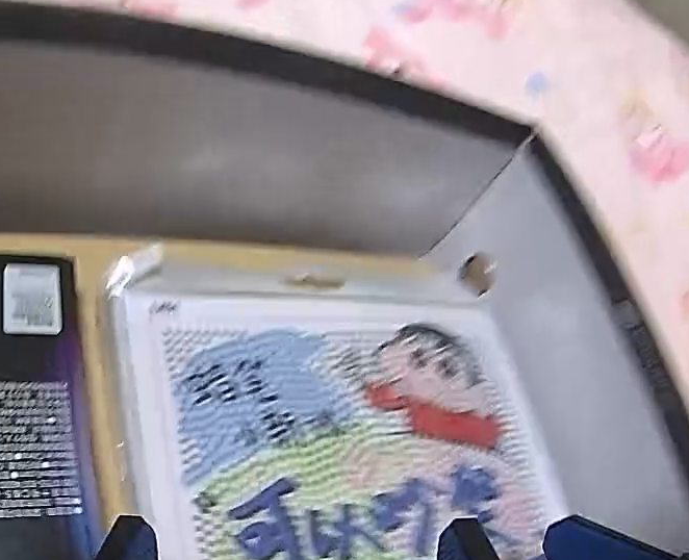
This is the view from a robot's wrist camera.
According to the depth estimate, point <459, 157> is 28.3 cm from the camera.
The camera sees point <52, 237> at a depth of 22.1 cm.
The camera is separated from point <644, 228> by 40.2 cm.
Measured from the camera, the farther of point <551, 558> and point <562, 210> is point <562, 210>.
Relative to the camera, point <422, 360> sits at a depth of 24.5 cm.
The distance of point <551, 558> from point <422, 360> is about 9.5 cm.
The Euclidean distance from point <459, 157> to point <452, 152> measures 0.5 cm.
